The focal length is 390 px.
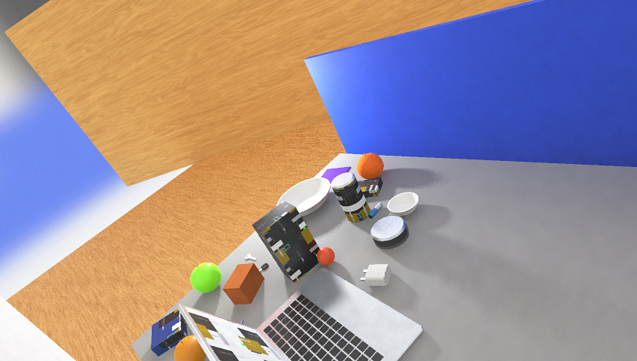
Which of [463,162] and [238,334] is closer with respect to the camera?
[238,334]

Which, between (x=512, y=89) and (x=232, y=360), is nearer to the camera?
(x=232, y=360)

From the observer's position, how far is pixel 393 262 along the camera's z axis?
83.8 centimetres

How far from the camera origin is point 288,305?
2.794 feet

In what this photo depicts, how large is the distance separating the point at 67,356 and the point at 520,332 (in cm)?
96.8

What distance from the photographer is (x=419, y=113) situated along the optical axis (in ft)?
3.63

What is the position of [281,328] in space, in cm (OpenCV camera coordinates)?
(-7.7, 30.7, 80.3)

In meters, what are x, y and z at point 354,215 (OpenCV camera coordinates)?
(0.095, 0.091, 1.002)

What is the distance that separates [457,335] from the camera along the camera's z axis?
0.64 metres

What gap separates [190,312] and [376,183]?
0.60m

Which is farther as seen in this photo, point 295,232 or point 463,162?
point 463,162

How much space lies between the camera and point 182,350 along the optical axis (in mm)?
804

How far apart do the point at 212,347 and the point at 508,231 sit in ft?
1.95

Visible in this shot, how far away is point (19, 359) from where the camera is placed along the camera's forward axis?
0.64 m

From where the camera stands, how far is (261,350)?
71.9 centimetres

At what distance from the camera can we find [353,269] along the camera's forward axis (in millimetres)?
876

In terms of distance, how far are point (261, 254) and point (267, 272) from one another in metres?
0.09
